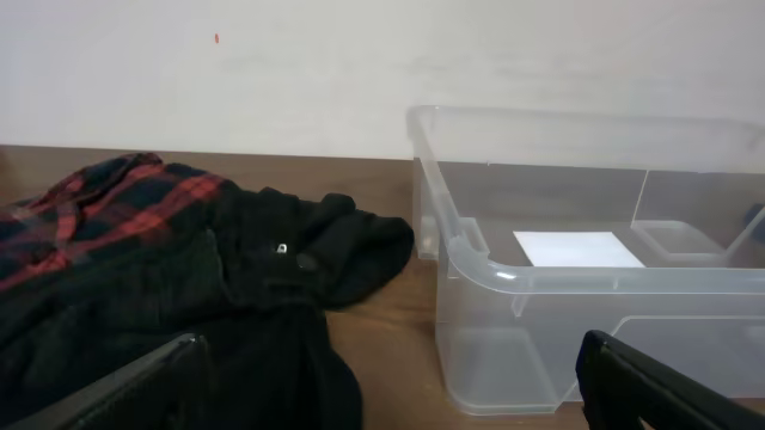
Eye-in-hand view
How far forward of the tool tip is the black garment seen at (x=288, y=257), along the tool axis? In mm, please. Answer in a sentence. Along the gripper's pointing direction, the black garment seen at (x=288, y=257) lies ahead of the fingertips by 175 millimetres.
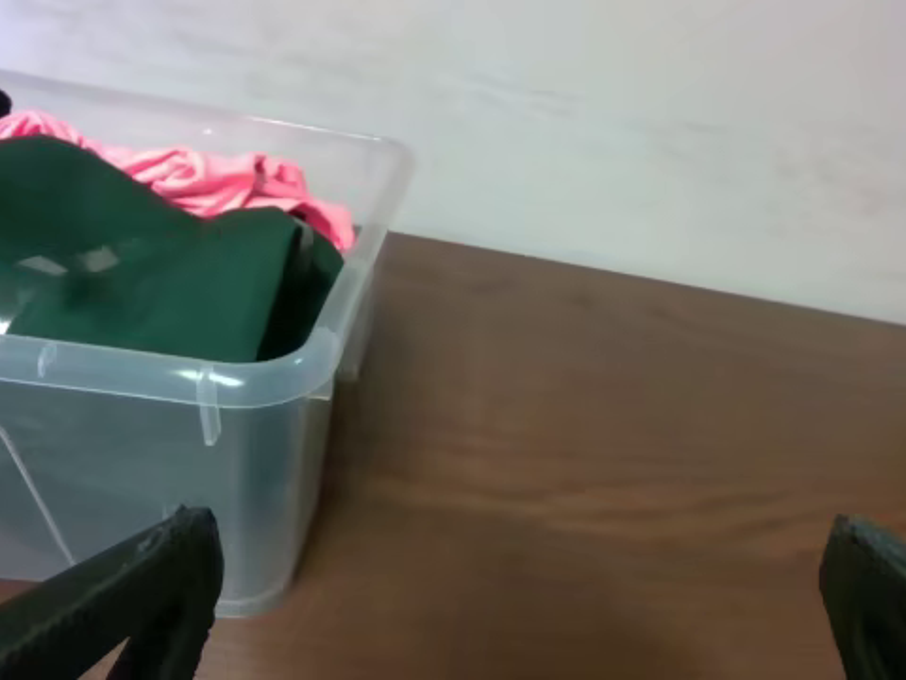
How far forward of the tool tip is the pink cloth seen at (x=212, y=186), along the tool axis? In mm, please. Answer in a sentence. Along the gripper's pointing direction, the pink cloth seen at (x=212, y=186) lies ahead of the fingertips by 246 millimetres.
